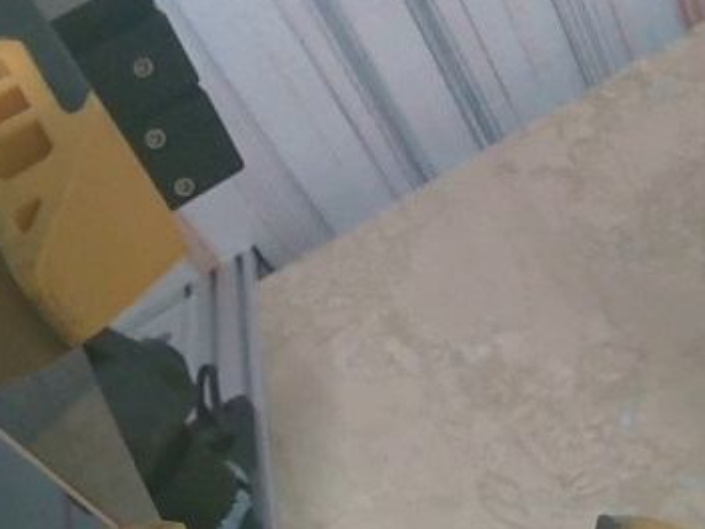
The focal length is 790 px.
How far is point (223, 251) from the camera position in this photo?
0.78 meters

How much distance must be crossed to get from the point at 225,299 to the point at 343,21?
0.27 meters

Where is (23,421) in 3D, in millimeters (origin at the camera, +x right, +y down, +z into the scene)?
(-43, 20, 104)

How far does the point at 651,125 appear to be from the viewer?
23.20 inches

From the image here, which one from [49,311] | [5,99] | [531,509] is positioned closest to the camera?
[49,311]

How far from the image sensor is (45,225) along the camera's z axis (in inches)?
4.86

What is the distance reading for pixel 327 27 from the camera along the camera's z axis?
2.232ft

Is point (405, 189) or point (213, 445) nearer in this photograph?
point (213, 445)

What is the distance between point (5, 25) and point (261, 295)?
1.815ft

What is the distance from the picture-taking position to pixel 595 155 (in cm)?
59.8

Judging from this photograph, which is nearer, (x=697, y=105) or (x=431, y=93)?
(x=697, y=105)

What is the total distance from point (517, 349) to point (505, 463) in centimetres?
8.4

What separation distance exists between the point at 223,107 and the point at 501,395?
0.38 metres

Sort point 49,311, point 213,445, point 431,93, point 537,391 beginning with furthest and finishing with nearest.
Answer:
point 431,93
point 213,445
point 537,391
point 49,311

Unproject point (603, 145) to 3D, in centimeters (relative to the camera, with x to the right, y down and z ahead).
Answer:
(19.5, -9.2, 60.2)

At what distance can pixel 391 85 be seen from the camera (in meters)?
0.71

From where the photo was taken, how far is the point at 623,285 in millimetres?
481

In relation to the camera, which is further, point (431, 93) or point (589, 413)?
point (431, 93)

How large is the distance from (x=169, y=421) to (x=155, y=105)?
27.8cm

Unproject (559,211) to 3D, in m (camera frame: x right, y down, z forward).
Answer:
(0.152, -0.039, 0.570)

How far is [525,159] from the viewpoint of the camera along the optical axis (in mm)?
644

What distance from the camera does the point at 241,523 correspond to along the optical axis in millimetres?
486

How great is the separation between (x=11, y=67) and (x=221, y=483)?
0.38 meters
